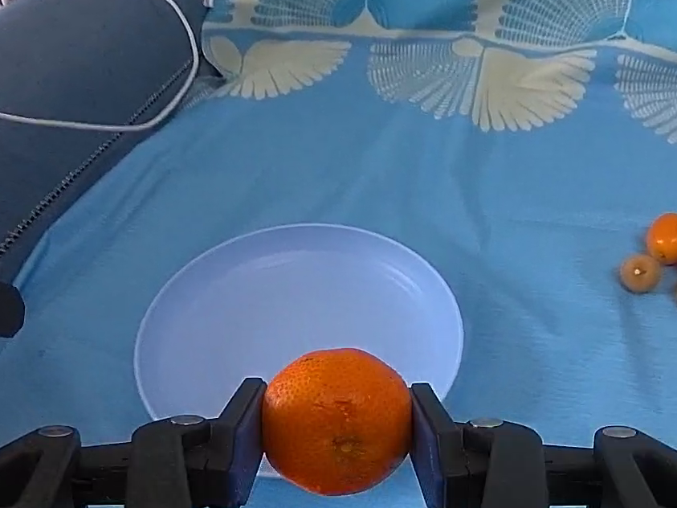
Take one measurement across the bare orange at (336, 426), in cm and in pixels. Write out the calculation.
Physical size ≈ 3.2 cm
Edge pixels: (336, 349), (336, 496)
Apparent size = 496 − 349 = 147 px
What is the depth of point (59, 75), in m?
0.457
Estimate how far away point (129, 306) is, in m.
0.404
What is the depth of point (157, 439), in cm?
9.0
